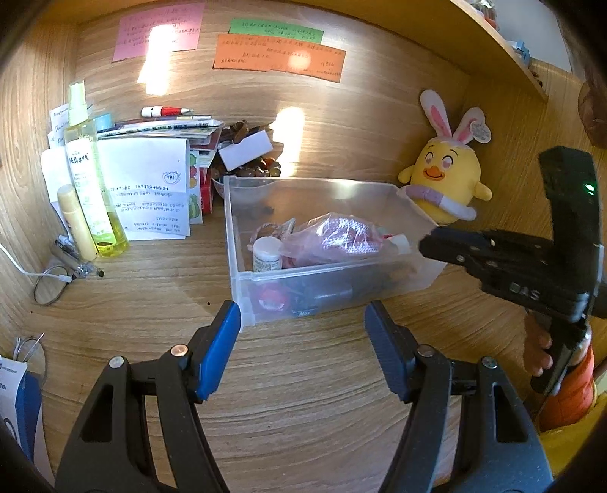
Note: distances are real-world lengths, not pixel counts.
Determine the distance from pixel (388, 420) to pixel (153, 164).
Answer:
around 331 millimetres
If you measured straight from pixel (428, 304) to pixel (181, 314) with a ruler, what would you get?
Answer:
around 283 millimetres
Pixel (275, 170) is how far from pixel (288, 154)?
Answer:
around 74 millimetres
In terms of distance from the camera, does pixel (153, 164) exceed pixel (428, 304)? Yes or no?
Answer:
no
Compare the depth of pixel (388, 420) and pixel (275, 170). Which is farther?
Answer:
pixel (275, 170)
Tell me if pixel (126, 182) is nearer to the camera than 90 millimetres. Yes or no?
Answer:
no
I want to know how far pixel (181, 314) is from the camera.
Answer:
around 197 millimetres
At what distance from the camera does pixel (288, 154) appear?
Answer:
around 392 millimetres
